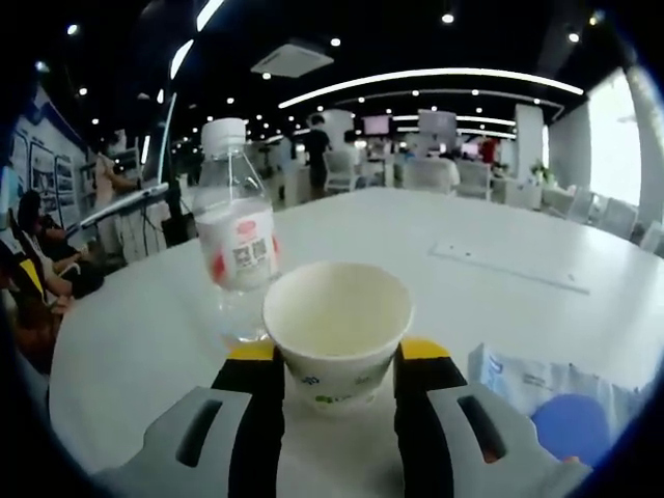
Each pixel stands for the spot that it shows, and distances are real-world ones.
distance pixel x=376, y=163 to pixel x=166, y=162: 3.288 meters.
pixel x=203, y=135 z-depth: 0.114 meters.
depth at pixel x=316, y=308: 0.111 meters.
